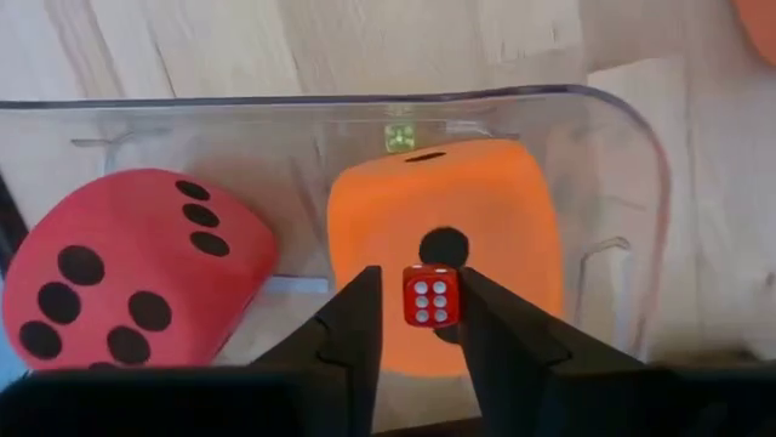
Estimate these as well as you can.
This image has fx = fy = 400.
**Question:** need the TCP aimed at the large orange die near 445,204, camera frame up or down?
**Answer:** up

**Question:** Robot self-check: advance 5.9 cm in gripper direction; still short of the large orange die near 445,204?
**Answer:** No

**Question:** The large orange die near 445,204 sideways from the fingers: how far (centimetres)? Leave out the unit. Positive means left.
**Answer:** -1.0

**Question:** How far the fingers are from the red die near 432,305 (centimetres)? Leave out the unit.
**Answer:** 1.3

